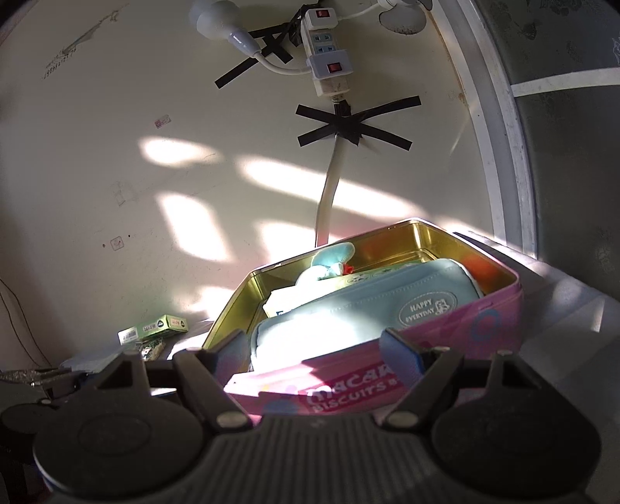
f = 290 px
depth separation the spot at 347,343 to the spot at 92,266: 26.2 centimeters.
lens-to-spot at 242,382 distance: 21.0 centimeters.
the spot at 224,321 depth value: 34.8 centimeters.
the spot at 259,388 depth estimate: 21.1 centimeters.
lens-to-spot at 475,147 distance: 47.8 centimeters.
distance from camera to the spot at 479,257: 27.1 centimeters.
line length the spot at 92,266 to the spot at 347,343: 59.8 centimeters.
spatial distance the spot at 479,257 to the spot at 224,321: 30.9 centimeters.
